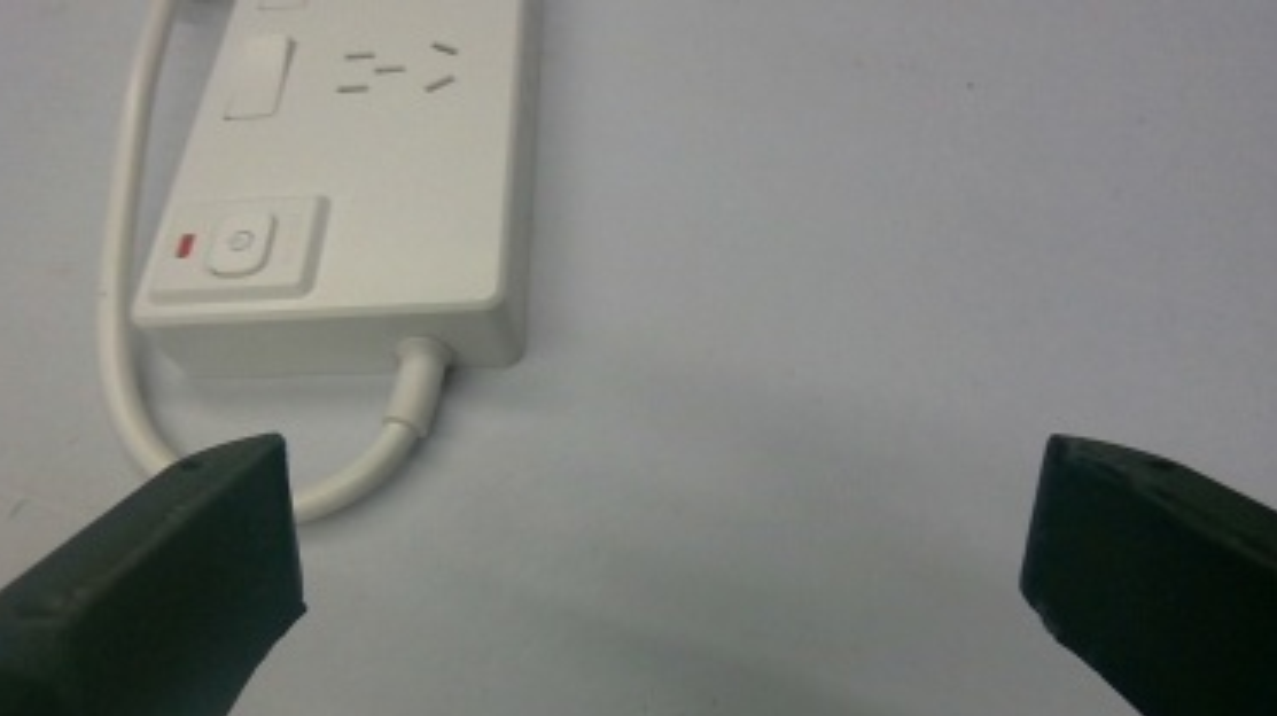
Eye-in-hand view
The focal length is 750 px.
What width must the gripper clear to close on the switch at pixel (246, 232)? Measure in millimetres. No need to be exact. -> 14
